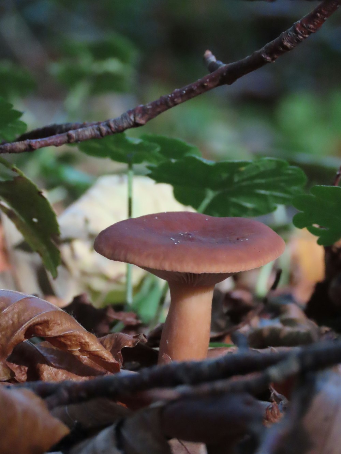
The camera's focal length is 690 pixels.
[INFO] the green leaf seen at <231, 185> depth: 22.4cm
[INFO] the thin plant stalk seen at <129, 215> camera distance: 22.9cm
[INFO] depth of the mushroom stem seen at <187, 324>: 18.6cm
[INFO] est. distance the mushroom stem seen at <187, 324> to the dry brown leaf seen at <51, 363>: 3.8cm
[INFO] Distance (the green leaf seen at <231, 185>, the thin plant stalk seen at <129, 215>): 3.5cm
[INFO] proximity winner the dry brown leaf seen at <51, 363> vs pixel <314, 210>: the dry brown leaf seen at <51, 363>
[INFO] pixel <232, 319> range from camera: 24.9cm
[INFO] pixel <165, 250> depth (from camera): 16.2cm
